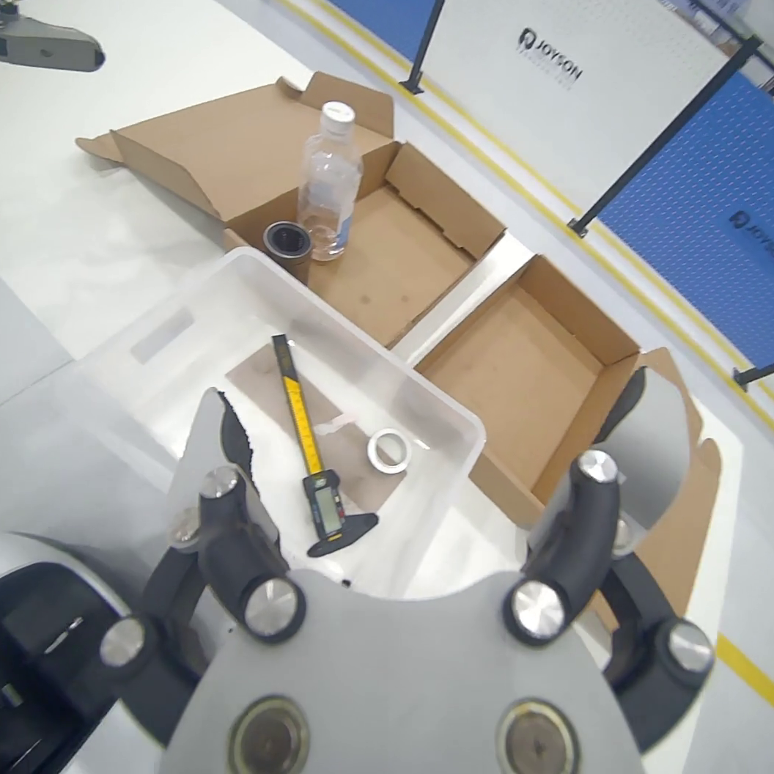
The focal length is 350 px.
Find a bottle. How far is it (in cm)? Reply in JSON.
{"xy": [332, 176], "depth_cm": 35.3}
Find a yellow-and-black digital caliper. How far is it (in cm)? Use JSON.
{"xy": [338, 531], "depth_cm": 33.0}
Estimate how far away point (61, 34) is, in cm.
16.6
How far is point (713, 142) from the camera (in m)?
1.614
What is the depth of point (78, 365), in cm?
24.2
